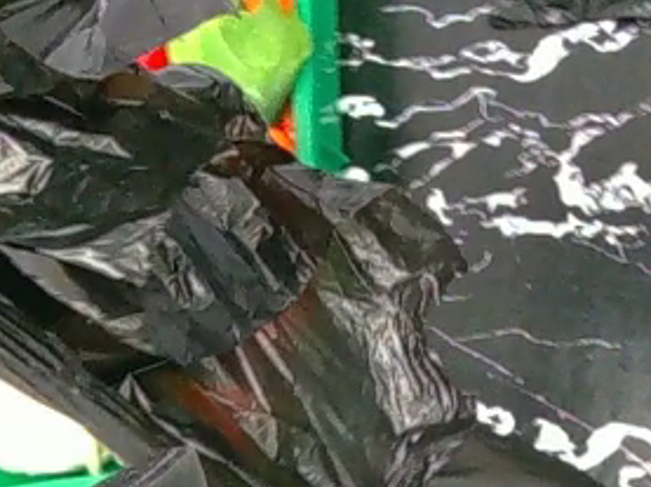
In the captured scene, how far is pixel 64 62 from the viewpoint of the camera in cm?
19.3

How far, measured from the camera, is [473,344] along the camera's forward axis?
0.494 meters

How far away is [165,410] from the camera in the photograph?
20.9 centimetres

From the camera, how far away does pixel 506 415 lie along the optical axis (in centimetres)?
47.2

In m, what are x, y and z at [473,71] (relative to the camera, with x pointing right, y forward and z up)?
(0.088, 0.546, 0.100)

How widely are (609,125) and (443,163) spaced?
98 millimetres

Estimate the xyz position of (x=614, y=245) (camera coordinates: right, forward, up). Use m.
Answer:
(0.152, 0.471, -0.001)

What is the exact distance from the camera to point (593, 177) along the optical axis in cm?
48.8

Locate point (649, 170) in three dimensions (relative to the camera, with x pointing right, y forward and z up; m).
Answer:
(0.171, 0.474, 0.039)

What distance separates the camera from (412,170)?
546 millimetres

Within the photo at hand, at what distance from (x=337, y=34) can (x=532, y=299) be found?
21.8 centimetres

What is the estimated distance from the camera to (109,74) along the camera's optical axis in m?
0.196

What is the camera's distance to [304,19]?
0.535 metres

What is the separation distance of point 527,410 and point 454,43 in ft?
0.743

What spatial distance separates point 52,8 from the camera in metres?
0.196
